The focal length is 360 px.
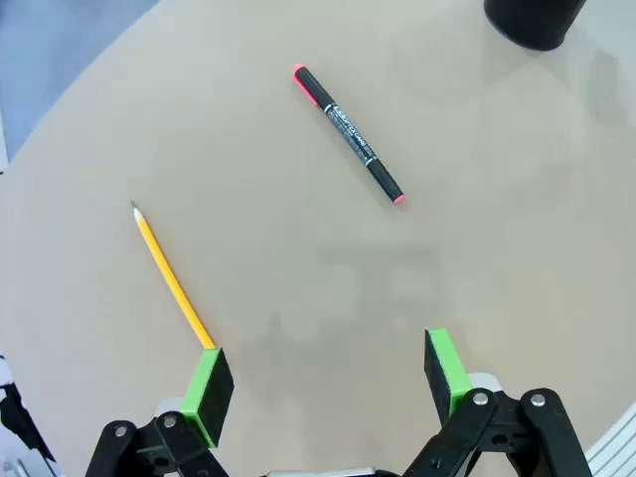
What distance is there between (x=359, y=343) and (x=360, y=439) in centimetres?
7.4

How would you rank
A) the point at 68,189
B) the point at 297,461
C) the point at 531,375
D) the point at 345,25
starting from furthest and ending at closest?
the point at 68,189 → the point at 345,25 → the point at 297,461 → the point at 531,375

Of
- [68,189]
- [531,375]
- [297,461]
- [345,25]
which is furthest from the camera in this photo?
[68,189]

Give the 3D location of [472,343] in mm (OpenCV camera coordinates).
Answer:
(105, 67, 232)

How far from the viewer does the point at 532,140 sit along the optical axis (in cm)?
23.7

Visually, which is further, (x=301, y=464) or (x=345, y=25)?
(x=345, y=25)

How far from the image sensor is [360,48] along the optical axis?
0.266 m

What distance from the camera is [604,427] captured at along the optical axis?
0.666 feet

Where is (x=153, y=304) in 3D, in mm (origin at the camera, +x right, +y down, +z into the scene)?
(-139, 47, 272)

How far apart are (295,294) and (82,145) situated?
271mm

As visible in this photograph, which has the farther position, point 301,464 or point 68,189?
point 68,189

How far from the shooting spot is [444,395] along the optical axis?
10.7 cm

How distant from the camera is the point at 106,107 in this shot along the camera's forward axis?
0.303m

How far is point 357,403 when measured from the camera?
0.788ft

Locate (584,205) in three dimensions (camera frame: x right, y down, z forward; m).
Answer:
(0.203, -0.032, 0.225)

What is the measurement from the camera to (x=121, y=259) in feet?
0.923

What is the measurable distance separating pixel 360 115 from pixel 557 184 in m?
0.162

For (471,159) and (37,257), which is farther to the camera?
(37,257)

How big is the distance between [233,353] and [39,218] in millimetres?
271

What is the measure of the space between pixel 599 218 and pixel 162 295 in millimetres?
355

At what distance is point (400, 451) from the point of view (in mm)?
231

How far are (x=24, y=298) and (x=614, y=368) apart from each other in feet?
1.895

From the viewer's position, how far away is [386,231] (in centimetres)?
24.9
